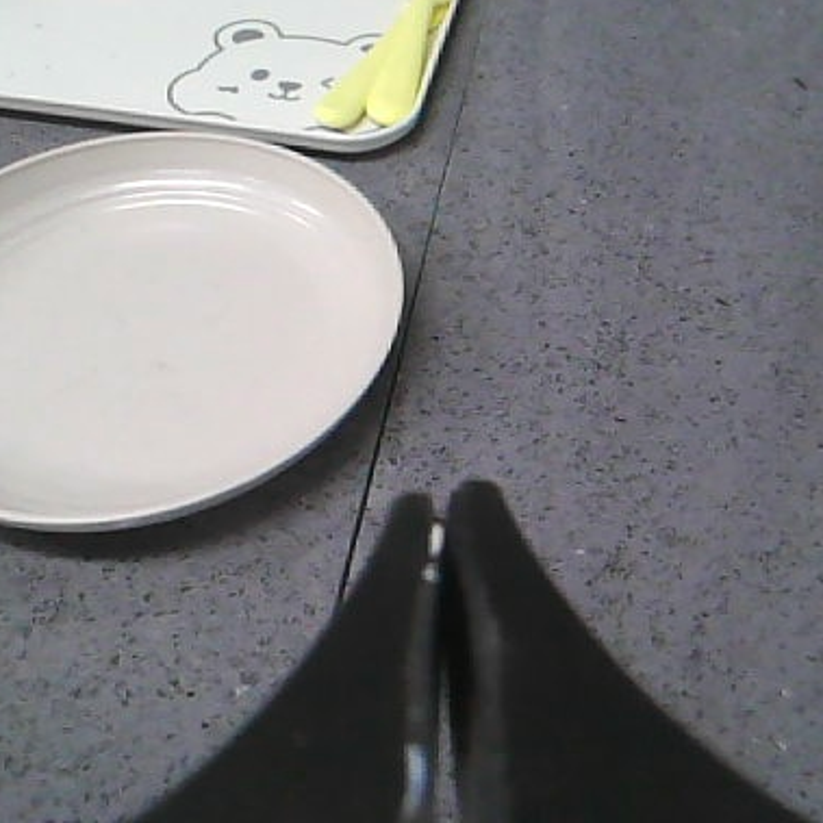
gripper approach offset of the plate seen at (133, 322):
29 cm.
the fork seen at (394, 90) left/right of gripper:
Left.
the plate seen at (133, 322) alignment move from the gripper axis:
12 cm to the left / 9 cm down.
